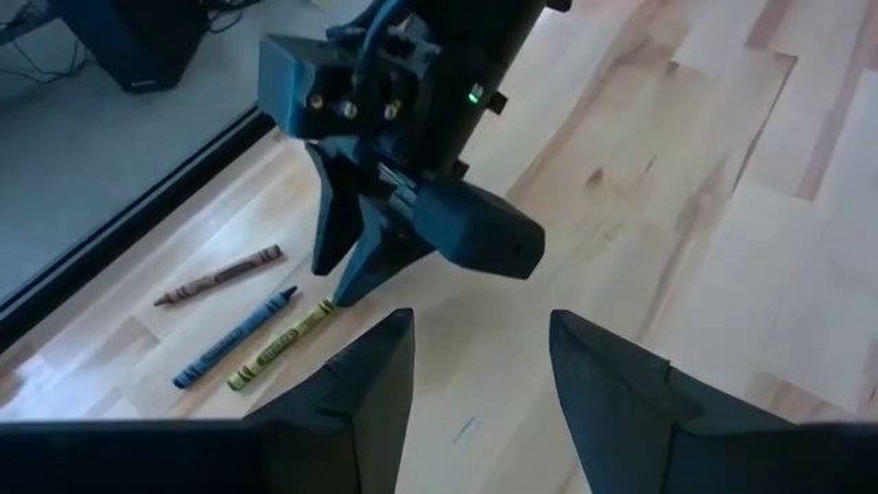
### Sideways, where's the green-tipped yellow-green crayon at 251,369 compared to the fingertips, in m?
left by 0.126 m

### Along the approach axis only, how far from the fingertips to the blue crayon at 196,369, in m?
0.132 m

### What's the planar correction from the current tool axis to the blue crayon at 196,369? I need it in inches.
left by 6.4 in, down by 4.1 in

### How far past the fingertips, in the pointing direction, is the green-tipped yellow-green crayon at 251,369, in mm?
130 mm

